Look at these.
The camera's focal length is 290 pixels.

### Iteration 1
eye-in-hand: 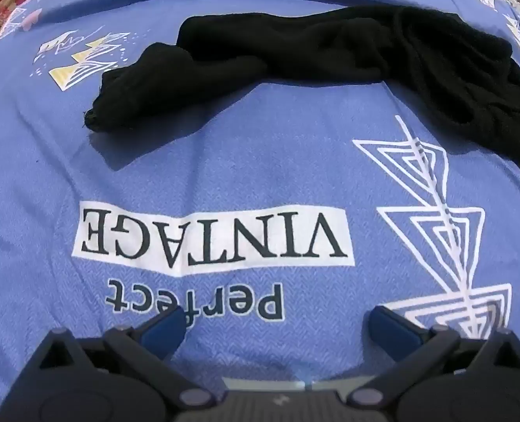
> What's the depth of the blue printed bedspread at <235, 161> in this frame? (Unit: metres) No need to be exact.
about 0.19 meters
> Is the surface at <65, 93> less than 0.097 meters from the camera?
no
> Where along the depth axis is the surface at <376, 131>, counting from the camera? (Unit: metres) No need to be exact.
about 0.21 meters

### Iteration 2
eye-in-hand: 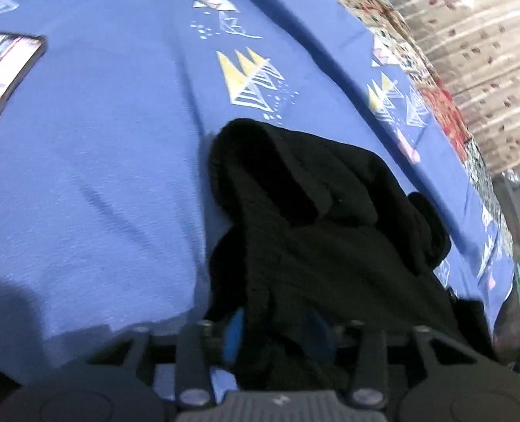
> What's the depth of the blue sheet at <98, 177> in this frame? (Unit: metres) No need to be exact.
about 0.16 meters
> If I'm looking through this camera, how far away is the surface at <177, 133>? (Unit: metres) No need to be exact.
about 0.21 meters
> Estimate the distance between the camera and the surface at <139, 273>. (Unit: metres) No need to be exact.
about 0.16 meters
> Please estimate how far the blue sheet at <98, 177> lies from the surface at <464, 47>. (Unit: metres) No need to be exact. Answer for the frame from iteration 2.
about 1.38 meters
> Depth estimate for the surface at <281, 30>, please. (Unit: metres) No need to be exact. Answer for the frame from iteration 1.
about 0.25 meters

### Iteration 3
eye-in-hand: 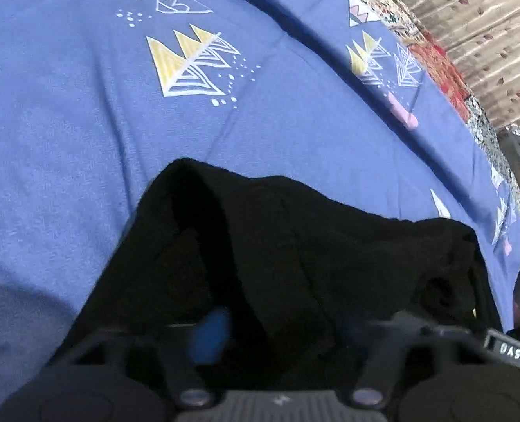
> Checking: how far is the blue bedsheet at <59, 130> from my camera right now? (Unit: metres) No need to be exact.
about 0.15 meters
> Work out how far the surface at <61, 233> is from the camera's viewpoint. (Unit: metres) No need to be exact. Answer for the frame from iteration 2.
about 0.13 meters
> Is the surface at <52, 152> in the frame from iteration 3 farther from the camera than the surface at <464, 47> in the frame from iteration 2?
no
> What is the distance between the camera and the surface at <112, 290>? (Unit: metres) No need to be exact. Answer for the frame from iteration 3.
about 0.13 meters
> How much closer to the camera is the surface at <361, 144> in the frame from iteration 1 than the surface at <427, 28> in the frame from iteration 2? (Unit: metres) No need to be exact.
0.71 meters
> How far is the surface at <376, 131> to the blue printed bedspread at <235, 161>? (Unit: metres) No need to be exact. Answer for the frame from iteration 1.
about 0.11 meters
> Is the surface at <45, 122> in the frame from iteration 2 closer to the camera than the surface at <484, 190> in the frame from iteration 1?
yes
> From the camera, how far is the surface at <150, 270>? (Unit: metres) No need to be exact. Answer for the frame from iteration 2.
about 0.16 meters
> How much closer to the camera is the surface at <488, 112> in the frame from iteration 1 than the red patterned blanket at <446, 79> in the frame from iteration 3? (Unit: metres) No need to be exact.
0.35 meters
